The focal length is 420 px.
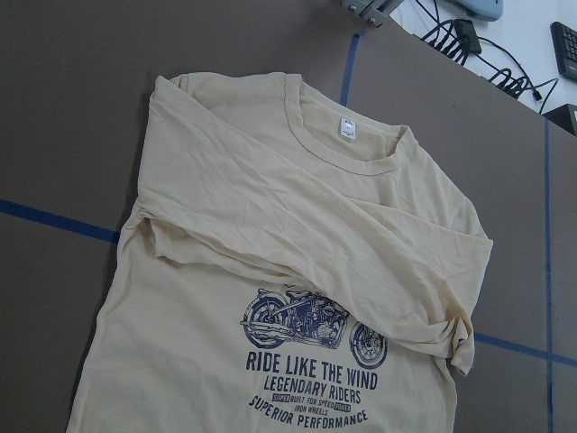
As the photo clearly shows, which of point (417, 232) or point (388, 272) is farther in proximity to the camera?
point (417, 232)

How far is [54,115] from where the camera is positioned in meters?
0.361

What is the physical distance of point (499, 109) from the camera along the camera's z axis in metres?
0.670

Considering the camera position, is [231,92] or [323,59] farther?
[323,59]

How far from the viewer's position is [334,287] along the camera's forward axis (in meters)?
0.444

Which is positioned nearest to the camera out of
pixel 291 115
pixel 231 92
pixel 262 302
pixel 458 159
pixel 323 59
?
pixel 262 302

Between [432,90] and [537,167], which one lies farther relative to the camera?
[537,167]

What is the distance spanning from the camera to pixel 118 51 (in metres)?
0.402

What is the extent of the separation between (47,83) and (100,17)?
8.8 centimetres

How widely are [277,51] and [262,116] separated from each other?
0.090 metres

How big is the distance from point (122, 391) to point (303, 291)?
7.49 inches

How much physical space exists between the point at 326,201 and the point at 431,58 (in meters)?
0.310

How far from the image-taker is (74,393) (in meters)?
0.324

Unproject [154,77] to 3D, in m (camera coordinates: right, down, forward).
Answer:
(-0.133, -0.140, 0.414)

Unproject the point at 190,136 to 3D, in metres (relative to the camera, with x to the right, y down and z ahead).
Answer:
(-0.097, -0.081, 0.414)

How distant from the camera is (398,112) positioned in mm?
562

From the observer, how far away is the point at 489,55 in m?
0.868

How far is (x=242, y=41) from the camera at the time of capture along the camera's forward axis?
0.471m

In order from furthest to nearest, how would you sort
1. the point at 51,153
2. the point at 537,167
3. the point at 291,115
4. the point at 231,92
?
1. the point at 537,167
2. the point at 291,115
3. the point at 231,92
4. the point at 51,153

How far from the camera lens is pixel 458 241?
1.797 feet

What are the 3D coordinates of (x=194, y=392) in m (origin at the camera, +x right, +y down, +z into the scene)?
(-0.082, 0.150, 0.362)

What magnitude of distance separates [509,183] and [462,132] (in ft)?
0.375

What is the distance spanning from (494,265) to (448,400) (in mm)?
202
